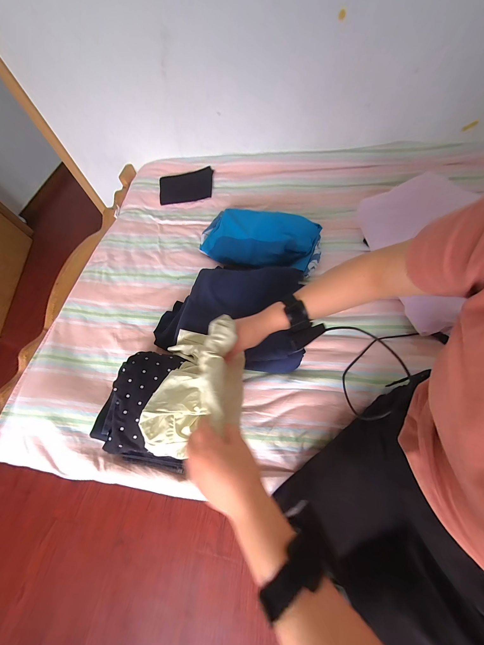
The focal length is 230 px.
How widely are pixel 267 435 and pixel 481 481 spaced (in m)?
0.422

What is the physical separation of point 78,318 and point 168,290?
0.301m

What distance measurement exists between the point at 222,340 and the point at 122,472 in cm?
45.9

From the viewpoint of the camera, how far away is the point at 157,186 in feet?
3.358

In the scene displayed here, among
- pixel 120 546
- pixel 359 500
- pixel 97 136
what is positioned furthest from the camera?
pixel 97 136

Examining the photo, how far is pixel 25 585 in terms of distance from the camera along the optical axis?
2.724ft

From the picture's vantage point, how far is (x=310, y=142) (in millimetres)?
1088

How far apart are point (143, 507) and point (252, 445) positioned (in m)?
0.655

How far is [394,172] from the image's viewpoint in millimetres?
837

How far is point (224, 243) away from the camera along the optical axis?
802 mm

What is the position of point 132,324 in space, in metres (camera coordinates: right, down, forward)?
(-0.356, 0.007, 0.750)

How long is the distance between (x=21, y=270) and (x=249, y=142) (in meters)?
1.616

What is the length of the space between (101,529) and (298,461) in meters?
0.869

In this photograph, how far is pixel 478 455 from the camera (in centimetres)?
19.7

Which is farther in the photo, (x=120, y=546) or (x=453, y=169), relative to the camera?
(x=120, y=546)

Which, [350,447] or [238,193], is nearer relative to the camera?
[350,447]

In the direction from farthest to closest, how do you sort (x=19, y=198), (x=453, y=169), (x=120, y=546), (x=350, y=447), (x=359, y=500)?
1. (x=19, y=198)
2. (x=120, y=546)
3. (x=453, y=169)
4. (x=350, y=447)
5. (x=359, y=500)

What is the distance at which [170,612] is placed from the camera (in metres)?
0.776

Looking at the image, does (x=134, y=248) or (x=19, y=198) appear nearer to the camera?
(x=134, y=248)

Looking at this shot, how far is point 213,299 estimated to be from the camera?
64.1 cm

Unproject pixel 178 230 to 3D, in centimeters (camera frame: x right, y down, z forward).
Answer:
(-25.7, -37.1, 93.3)

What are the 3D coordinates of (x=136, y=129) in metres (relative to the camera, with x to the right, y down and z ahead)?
(-0.457, -0.839, 1.000)

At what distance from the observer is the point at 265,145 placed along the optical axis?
3.908 feet
